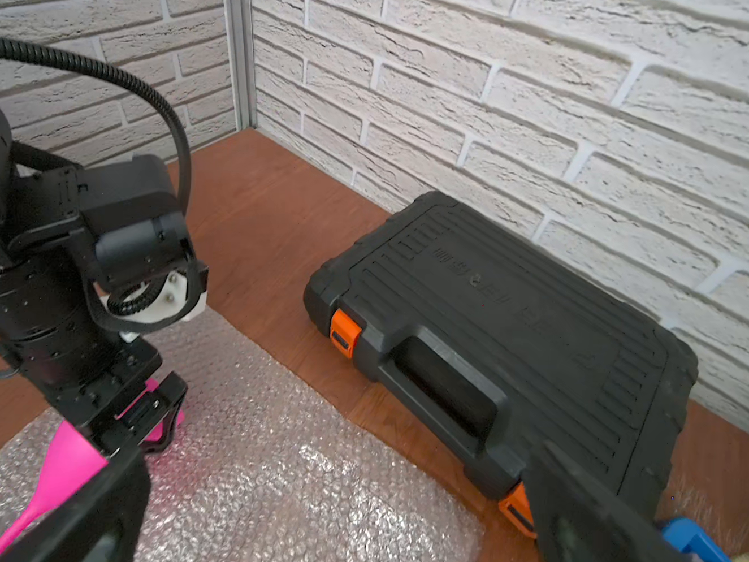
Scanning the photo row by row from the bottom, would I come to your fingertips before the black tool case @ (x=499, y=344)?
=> Yes.
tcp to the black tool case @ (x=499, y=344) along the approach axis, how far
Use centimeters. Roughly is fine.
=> ~25 cm.
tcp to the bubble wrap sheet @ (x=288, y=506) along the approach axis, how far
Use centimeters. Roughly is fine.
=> ~15 cm.
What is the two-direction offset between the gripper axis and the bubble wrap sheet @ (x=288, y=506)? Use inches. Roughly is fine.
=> Left 2 in; down 10 in.
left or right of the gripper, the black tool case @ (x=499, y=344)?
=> Right.
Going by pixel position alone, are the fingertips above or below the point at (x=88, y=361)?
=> Below.
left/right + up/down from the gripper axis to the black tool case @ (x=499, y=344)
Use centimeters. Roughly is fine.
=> Right 17 cm; down 17 cm.
